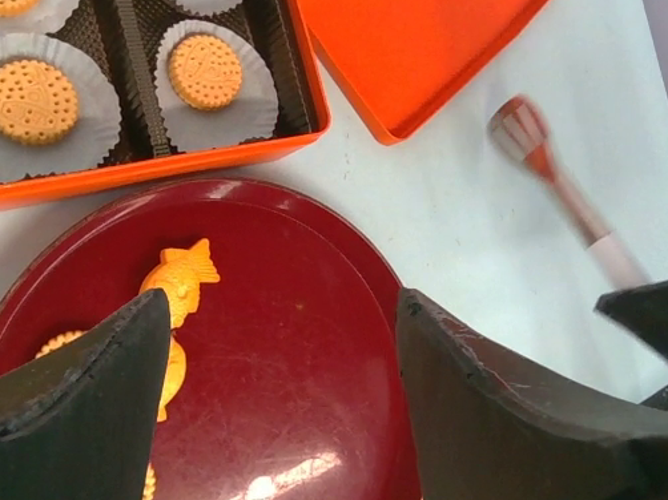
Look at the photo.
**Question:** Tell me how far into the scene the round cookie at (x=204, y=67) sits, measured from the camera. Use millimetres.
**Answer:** Roughly 364 mm

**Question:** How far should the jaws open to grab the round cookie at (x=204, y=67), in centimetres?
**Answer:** Roughly 5 cm

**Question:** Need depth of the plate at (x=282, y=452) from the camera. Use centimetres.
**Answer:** Roughly 37 cm

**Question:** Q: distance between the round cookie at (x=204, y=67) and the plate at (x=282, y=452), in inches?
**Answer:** Roughly 10 in

